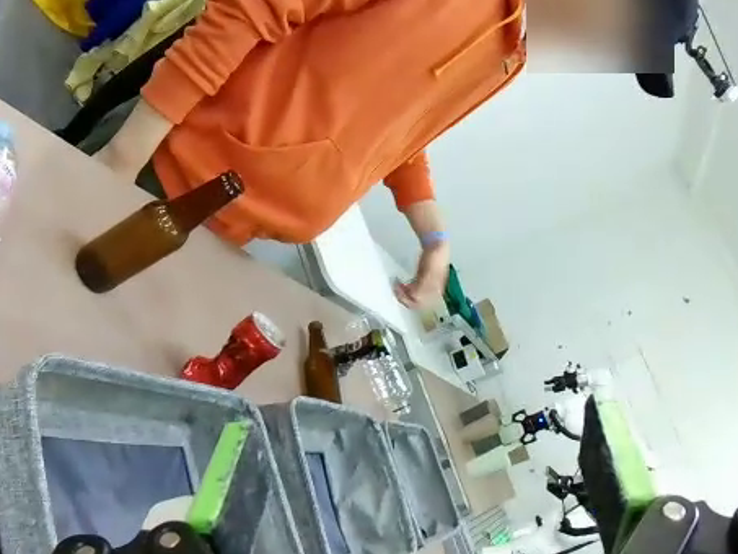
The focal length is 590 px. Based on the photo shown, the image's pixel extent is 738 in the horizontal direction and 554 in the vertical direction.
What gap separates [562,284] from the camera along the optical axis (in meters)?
3.75

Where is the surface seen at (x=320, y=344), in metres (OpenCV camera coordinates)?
(-0.082, 0.115, 0.993)

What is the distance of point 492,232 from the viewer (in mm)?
3658

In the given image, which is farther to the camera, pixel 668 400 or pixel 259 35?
pixel 668 400

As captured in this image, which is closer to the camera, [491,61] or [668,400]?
[491,61]

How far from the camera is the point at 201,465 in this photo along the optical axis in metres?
0.57

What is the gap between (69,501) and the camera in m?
0.40

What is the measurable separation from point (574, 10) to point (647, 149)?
286.4 cm

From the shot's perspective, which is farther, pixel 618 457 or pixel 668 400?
pixel 668 400

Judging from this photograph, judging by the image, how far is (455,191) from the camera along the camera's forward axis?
3190mm

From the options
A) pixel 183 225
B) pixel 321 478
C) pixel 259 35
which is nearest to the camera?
pixel 183 225

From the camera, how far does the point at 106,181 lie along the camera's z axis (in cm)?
66.3

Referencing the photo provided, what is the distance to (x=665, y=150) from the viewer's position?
3316 millimetres

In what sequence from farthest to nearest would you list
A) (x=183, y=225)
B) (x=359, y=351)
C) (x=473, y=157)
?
(x=473, y=157), (x=359, y=351), (x=183, y=225)

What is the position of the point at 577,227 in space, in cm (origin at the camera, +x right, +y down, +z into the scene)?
(140.1, -32.6, 379.2)

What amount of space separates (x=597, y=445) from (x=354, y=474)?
772 millimetres

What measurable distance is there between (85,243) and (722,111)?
118.75 inches

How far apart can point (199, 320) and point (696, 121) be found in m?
3.13

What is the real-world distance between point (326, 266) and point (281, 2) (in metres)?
0.76

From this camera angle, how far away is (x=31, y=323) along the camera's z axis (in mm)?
454

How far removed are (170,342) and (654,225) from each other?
3621 millimetres

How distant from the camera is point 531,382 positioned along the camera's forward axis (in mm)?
3676

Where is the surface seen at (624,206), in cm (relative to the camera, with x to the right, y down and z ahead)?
(171.3, -46.2, 368.3)
